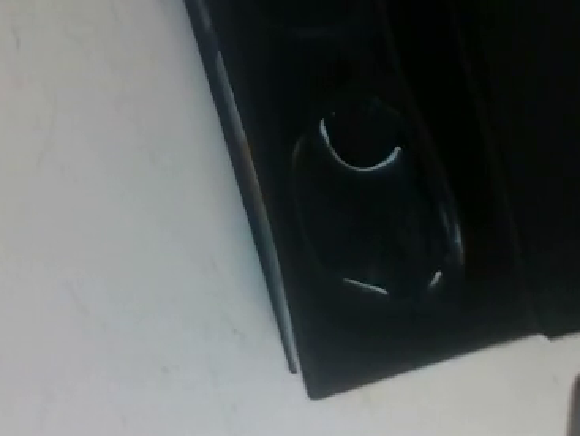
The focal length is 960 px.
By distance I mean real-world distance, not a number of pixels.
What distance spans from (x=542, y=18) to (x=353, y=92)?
0.05m

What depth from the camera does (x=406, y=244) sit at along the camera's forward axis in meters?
0.25

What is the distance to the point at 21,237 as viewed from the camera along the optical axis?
27.1 centimetres

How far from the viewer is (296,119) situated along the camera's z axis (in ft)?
0.81

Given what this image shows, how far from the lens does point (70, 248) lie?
0.27 metres

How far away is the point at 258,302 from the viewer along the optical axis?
0.905 ft

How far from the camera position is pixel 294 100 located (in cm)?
24.5

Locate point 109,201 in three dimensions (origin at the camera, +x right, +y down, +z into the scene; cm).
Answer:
(-5.1, -0.5, 27.3)

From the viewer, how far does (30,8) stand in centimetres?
27.1

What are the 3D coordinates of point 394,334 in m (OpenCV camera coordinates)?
(0.027, 0.030, 0.250)

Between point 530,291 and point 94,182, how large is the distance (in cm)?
12.3

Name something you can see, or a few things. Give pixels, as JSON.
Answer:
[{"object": "glasses", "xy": [372, 196]}]

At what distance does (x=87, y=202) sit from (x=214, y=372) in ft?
0.20

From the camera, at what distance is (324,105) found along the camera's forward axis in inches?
9.66

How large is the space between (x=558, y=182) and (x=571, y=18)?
39mm
